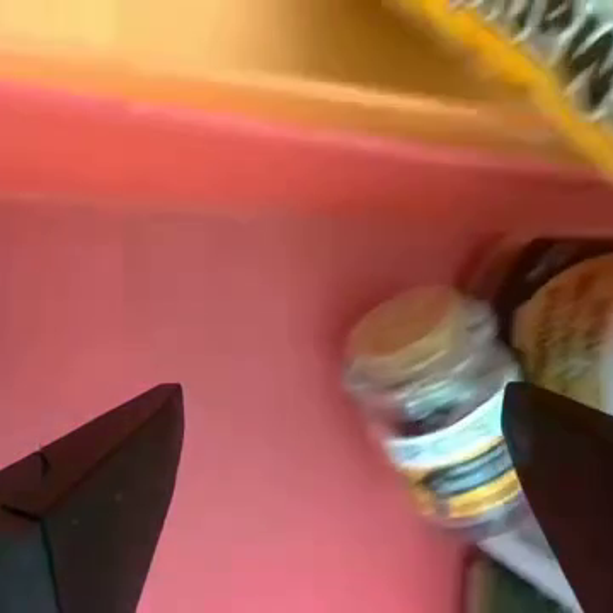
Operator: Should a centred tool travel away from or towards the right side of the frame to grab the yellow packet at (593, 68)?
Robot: towards
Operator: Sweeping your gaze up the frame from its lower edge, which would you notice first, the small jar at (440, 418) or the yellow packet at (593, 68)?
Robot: the small jar
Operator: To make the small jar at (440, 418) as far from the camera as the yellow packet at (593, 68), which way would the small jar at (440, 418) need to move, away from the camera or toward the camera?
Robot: toward the camera
